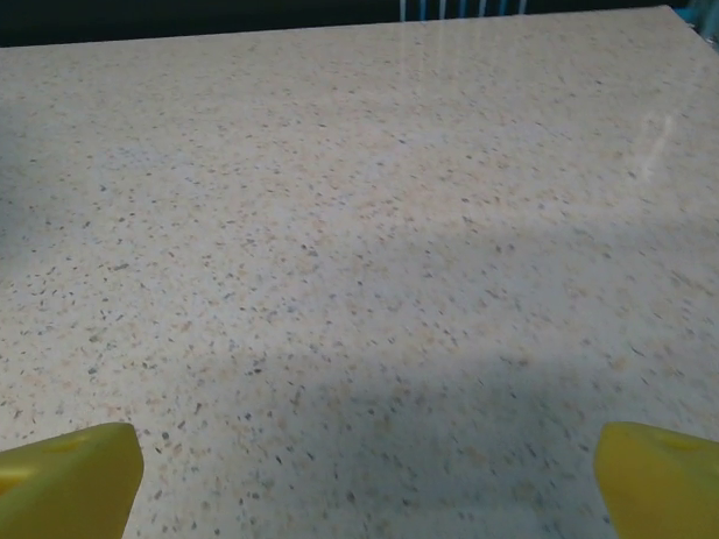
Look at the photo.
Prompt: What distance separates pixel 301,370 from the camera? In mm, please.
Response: Roughly 193 millimetres.

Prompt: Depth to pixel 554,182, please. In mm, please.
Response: Roughly 261 millimetres.

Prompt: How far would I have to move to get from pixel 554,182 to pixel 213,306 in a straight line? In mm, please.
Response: Roughly 198 millimetres.

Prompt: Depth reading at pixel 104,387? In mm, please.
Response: Roughly 193 millimetres.

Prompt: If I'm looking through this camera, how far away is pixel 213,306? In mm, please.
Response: Roughly 218 millimetres.

